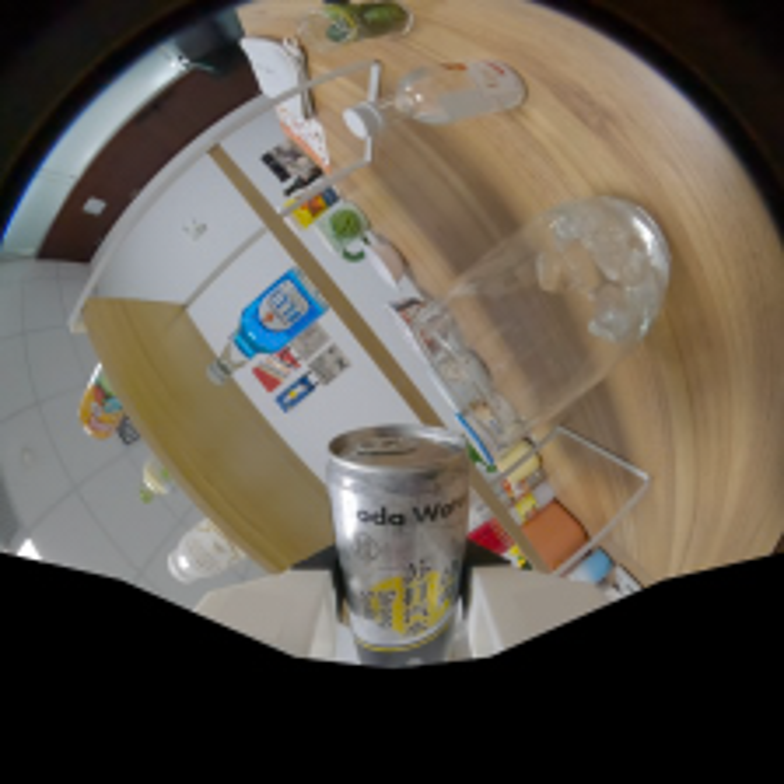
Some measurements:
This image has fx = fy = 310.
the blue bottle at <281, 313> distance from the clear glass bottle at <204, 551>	215 mm
